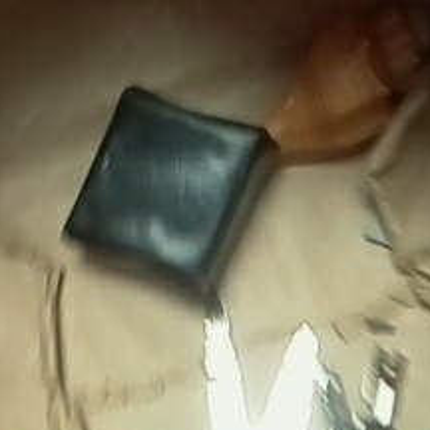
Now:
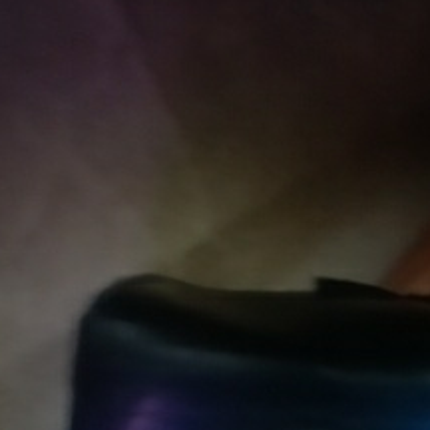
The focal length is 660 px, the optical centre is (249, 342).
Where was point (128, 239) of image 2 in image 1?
[146, 73]
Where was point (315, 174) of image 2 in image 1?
[229, 64]
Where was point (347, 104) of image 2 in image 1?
[249, 40]
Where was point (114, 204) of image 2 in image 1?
[144, 58]
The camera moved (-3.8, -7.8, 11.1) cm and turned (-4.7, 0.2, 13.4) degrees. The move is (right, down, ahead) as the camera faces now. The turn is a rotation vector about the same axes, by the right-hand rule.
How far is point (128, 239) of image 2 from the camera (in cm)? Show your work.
In image 1: (146, 73)
Lens distortion: small
With the camera's turn undone = (146, 73) rotated by (4.7, -0.2, -13.4) degrees = (72, 41)
Parallax in y = 41 - 239 = -198 px
Pixels from centre = 41 - 342 = -301 px
Depth = (focal length * move down - pixels from centre * move ahead) / parallax = (660 * (-7.8) - (-301) * 11.1) / (-198) = (-5148 - (-3341.1)) / (-198) = -1806.9 / (-198) = 9.1 cm
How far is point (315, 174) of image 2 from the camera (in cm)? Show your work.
In image 1: (229, 64)
Lens distortion: small
With the camera's turn undone = (229, 64) rotated by (4.7, -0.2, -13.4) degrees = (153, 11)
Parallax in y = 11 - 174 = -163 px
Pixels from centre = 11 - 342 = -331 px
Depth = (focal length * move down - pixels from centre * move ahead) / parallax = (660 * (-7.8) - (-331) * 11.1) / (-163) = (-5148 - (-3674.1)) / (-163) = -1473.9 / (-163) = 9.0 cm
